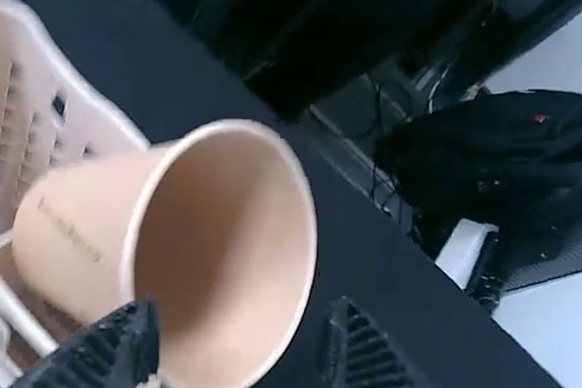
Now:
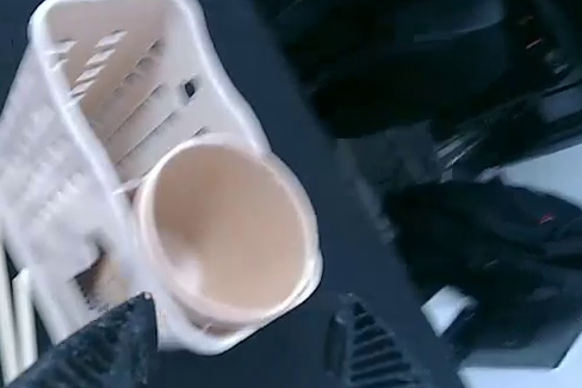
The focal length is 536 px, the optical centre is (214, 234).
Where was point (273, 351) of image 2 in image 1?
hidden
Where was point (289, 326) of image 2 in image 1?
hidden
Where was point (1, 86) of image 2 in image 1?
out of view
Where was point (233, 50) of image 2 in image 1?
[136, 52]
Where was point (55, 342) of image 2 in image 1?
out of view
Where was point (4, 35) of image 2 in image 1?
out of view
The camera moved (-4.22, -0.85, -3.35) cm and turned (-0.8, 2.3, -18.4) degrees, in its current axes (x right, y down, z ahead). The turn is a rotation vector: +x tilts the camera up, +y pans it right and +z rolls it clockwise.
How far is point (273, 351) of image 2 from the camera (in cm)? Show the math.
Same point in image 1: hidden, so can't triangulate
Estimated depth ≈ 38.8 cm
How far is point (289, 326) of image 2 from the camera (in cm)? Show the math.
Same point in image 1: hidden, so can't triangulate
Estimated depth ≈ 39.8 cm
